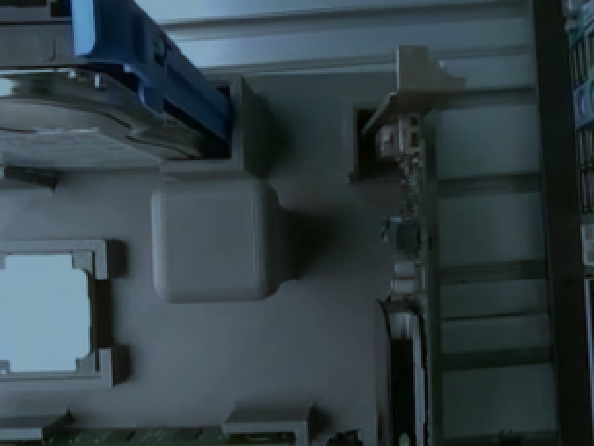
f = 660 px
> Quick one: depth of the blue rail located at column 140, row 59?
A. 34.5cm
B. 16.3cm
B.
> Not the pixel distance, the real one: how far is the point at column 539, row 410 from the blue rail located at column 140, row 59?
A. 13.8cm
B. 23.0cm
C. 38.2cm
B.
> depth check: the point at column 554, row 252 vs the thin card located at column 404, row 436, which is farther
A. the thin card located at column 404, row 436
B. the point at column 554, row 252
B.
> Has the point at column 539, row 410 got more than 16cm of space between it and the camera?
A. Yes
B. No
A.
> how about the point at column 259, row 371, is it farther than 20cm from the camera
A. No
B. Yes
B.
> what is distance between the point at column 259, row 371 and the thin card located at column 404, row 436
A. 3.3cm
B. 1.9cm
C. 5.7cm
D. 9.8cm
D.
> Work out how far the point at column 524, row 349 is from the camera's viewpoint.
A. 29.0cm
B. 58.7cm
A.
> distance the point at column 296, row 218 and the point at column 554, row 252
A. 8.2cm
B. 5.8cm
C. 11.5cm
C.
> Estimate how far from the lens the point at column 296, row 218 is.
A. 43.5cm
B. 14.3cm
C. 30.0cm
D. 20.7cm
C.
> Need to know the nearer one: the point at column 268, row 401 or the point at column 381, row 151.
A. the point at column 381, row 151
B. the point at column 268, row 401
A.
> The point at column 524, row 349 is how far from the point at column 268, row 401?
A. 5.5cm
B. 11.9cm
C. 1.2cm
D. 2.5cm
B.
